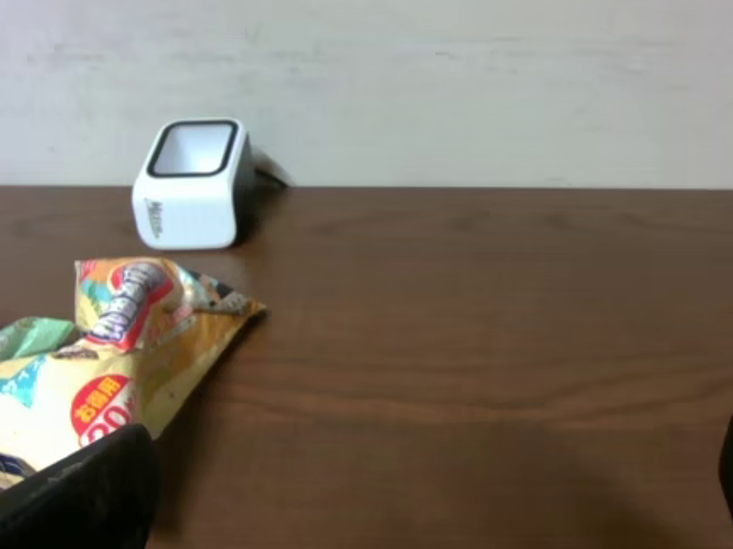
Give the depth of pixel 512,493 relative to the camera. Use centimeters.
27.1
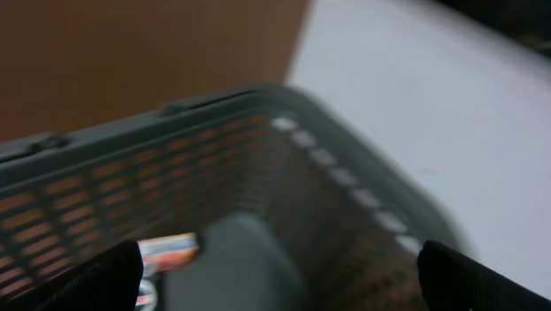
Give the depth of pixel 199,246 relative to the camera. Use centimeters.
46.1
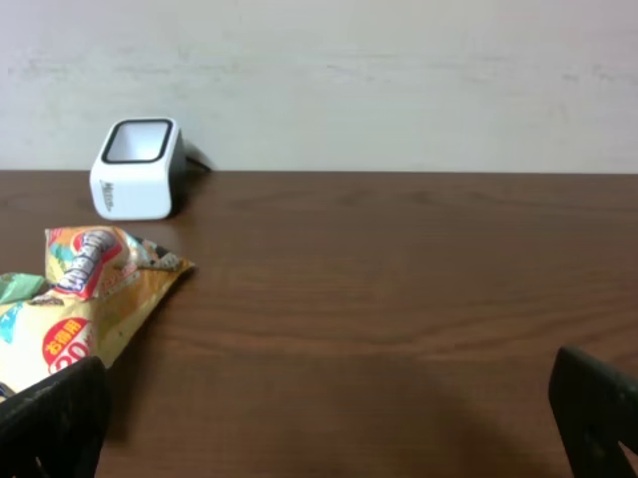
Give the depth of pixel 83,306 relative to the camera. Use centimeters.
25.1
